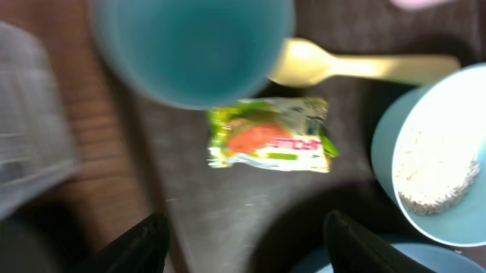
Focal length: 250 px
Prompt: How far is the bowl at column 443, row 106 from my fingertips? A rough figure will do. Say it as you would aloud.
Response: Eighteen centimetres.

